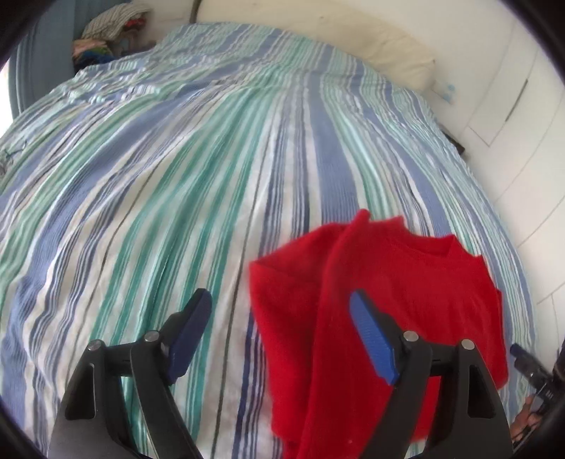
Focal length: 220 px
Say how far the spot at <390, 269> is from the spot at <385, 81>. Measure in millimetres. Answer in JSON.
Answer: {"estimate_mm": 1229}
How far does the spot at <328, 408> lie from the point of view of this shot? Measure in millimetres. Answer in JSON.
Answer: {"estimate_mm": 108}
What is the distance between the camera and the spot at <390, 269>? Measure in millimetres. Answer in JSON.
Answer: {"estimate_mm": 199}
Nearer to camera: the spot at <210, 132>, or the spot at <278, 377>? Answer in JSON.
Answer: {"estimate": "spot at <278, 377>"}
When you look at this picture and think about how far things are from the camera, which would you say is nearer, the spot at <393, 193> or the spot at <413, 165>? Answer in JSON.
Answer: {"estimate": "spot at <393, 193>"}
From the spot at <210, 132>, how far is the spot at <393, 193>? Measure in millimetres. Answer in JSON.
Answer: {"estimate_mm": 289}
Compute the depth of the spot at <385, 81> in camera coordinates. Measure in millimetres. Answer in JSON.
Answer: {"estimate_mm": 899}
